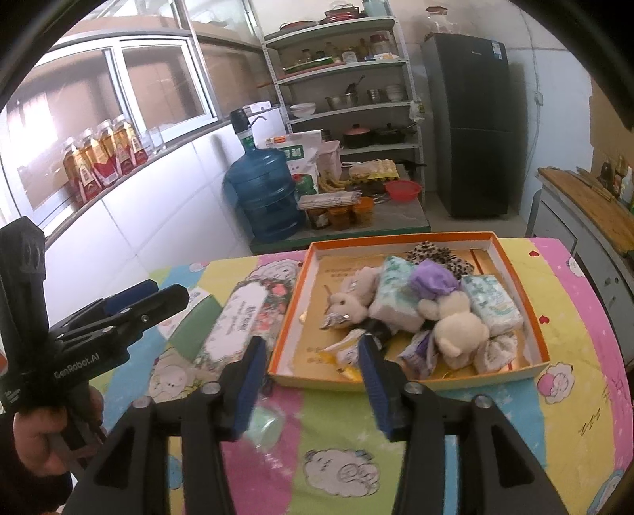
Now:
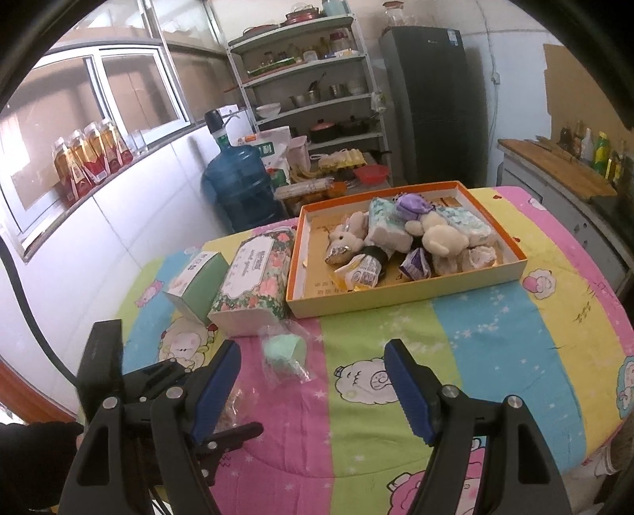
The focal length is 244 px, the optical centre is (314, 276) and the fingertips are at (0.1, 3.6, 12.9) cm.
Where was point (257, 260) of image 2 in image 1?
[245, 318]
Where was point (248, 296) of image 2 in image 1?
[228, 362]
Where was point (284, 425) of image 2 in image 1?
[250, 489]
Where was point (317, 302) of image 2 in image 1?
[301, 381]
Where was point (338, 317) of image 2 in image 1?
[323, 395]
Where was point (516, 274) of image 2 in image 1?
[533, 373]
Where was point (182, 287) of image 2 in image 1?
[171, 328]
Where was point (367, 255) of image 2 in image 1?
[366, 332]
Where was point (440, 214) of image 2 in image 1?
[464, 291]
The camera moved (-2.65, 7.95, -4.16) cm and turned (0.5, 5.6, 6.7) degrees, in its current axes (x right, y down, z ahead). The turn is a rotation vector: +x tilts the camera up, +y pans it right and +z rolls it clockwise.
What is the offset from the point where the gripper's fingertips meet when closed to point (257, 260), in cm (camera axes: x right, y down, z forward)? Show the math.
In image 1: (245, 318)
Lens distortion: small
With the camera's turn undone = (245, 318) rotated by (-0.5, -5.6, -6.7) degrees = (224, 331)
Parallax in y = 331 − 260 = 71 px
Pixels from centre = 331 − 276 = 55 px
Depth = (focal length × move down − pixels from centre × move ahead) / parallax = (244 × 7.95 − 55 × (-4.16)) / 71 = (1939.8 − (-228.8)) / 71 = 2168.6 / 71 = 30.5 cm
Right of the camera = (x − centre x) × depth / focal length = (257 − 314) × 30.5 / 244 = -7.1 cm
Down from the camera = (y − centre y) × depth / focal length = (260 − 276) × 30.5 / 244 = -2.0 cm
Offset = (right, down, depth) − fingertips = (-7.1, -2.0, 30.5) − (0.1, 3.6, 12.9) = (-7.2, -5.6, 17.6) cm
Between the fingers? no
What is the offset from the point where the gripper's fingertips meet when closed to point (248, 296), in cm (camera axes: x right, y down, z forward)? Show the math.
In image 1: (228, 362)
Lens distortion: too large to triangulate
Estimated depth ≈ 25.7 cm
Right of the camera = (x − centre x) × depth / focal length = (248 − 314) × 25.7 / 244 = -7.0 cm
Down from the camera = (y − centre y) × depth / focal length = (296 − 276) × 25.7 / 244 = 2.1 cm
Offset = (right, down, depth) − fingertips = (-7.0, 2.1, 25.7) − (0.1, 3.6, 12.9) = (-7.1, -1.5, 12.8) cm
Between the fingers? no
